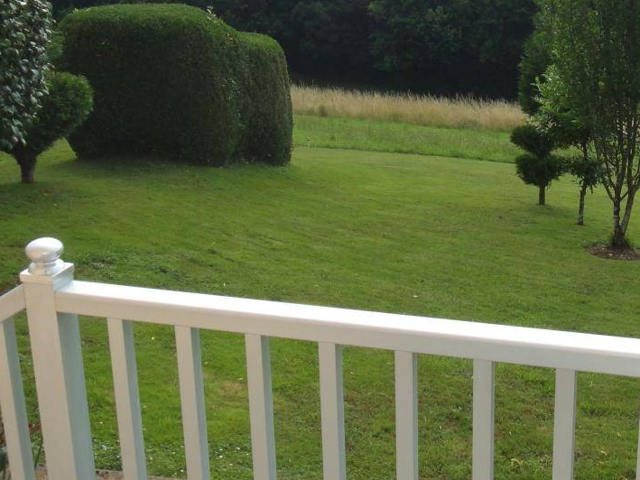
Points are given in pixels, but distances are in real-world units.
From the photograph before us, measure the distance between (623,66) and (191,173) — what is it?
461cm

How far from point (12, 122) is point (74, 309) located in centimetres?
254

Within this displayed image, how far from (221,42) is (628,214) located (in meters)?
4.86

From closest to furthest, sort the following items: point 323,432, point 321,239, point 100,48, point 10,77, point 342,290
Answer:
point 323,432
point 10,77
point 342,290
point 321,239
point 100,48

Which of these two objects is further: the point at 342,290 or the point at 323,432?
the point at 342,290

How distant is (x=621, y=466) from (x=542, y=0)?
5.89 m

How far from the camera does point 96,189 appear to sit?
8770mm

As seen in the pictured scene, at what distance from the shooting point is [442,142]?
1527 cm

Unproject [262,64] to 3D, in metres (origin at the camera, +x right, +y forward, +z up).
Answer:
(-0.67, 10.74, 2.08)

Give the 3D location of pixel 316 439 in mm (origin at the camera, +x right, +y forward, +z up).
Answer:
(-5, 3965, -849)

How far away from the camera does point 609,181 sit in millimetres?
8449

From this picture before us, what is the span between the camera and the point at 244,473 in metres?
3.63

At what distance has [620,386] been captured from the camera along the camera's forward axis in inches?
182

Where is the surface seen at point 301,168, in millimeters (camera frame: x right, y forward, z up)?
(-212, 11104, 883)

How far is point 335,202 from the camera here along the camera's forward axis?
9.23 metres

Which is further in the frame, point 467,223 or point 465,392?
point 467,223

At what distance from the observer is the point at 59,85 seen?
820 cm

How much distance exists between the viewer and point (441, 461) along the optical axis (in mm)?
3744

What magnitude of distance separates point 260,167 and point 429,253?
12.3 ft

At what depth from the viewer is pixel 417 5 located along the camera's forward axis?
30.9m

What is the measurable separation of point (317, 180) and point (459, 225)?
7.57ft

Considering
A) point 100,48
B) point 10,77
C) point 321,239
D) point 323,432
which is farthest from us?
point 100,48
